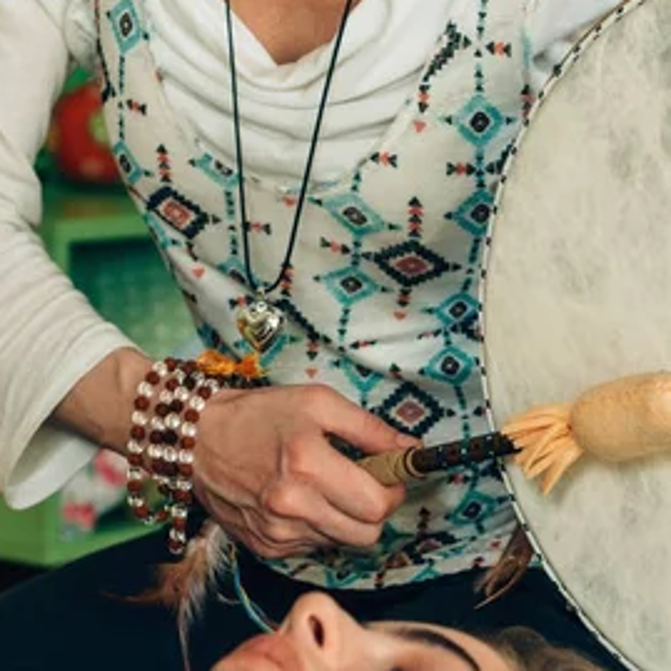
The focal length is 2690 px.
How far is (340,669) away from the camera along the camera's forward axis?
1.51m

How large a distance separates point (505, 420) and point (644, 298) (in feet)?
0.47

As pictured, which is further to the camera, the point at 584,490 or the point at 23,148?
the point at 23,148

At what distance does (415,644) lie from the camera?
1559mm

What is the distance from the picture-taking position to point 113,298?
12.0ft

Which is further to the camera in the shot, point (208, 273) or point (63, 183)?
point (63, 183)

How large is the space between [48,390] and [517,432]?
1.21ft

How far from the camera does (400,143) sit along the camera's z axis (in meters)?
1.91

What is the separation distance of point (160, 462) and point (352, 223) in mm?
246

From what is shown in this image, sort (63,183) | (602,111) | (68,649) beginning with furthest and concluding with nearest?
(63,183) → (68,649) → (602,111)

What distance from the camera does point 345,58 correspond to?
6.24 feet

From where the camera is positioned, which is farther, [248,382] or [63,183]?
[63,183]

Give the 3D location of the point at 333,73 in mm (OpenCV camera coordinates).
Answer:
(-2, -186, 1904)

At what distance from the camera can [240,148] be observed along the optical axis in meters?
1.95

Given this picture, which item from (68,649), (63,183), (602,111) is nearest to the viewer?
(602,111)

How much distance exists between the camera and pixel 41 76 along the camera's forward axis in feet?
6.63

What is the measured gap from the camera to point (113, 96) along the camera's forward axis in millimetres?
2020

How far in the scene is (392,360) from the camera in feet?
6.42

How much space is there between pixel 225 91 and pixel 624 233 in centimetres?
39

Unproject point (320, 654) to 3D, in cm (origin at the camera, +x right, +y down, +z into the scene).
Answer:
(-1, 18, 151)

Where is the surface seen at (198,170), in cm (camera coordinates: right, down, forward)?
(-10, -12, 198)

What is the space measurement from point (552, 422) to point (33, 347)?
415 mm

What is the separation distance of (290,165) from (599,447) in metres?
0.40
